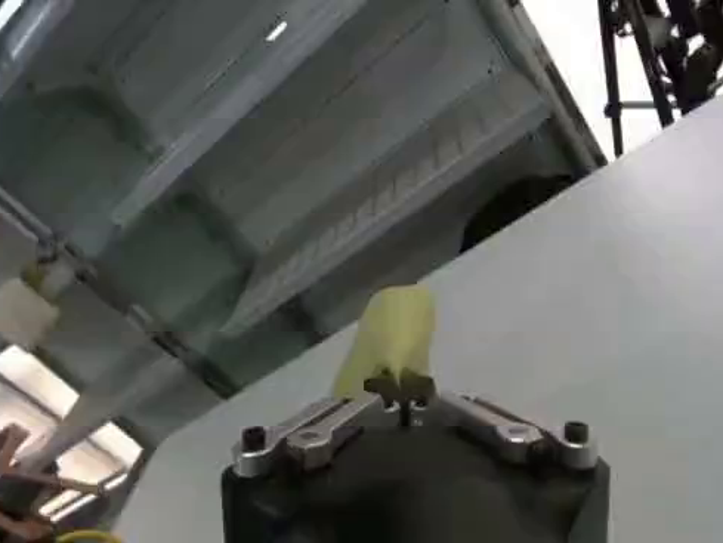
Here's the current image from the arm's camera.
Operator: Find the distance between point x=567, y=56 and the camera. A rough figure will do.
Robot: 1.20 m.
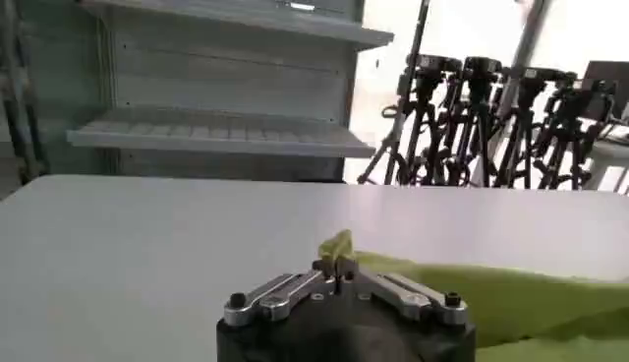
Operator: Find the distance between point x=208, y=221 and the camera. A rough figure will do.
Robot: 0.40 m.
